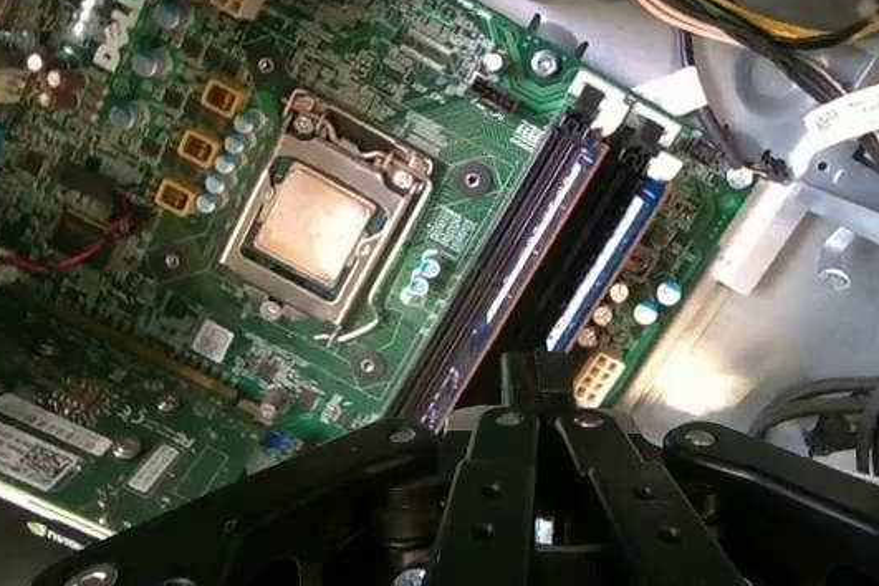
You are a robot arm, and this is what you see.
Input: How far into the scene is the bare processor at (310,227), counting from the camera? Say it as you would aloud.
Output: Twenty-one centimetres
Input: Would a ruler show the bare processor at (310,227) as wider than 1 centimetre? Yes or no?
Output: Yes
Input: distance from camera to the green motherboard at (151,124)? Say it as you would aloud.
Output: Twenty-one centimetres
